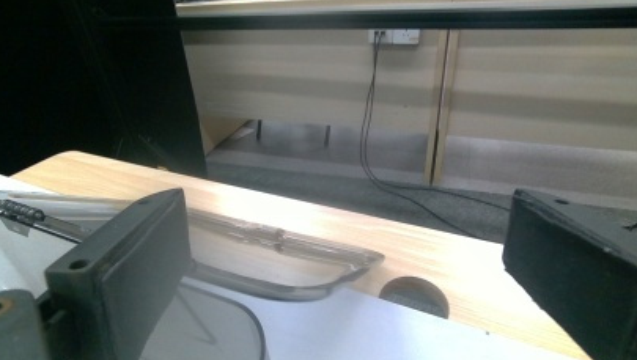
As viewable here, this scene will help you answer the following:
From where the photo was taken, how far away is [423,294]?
257 millimetres

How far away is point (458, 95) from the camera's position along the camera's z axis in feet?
3.950

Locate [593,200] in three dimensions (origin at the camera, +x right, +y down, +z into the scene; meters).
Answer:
(1.056, 0.079, 1.311)

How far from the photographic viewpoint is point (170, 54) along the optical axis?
3.642 feet

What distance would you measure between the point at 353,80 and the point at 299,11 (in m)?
0.437

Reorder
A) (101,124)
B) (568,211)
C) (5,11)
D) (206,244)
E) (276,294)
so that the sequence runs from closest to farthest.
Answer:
(568,211)
(276,294)
(206,244)
(5,11)
(101,124)

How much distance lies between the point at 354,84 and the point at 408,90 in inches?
7.85

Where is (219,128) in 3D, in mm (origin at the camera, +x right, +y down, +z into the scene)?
(-554, -290, 1903)

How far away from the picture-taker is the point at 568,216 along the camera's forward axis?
76mm

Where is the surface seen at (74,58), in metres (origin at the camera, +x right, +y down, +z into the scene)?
(-0.862, -0.428, 1.188)

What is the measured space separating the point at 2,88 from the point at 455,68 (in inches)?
56.62

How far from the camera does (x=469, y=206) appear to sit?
1338 mm

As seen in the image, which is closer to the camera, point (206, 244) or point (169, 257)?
point (169, 257)

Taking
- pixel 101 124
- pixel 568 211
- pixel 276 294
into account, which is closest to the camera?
pixel 568 211

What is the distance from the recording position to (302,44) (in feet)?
4.218

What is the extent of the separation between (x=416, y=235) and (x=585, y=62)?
1071 mm

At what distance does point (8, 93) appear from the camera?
41.06 inches

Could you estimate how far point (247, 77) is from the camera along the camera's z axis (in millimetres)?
1464

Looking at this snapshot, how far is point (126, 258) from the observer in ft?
0.211

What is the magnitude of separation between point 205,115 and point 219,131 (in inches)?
8.32

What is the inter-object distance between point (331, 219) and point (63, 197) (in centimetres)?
30.0

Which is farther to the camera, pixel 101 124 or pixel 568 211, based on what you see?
pixel 101 124

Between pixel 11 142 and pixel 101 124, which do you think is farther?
pixel 101 124
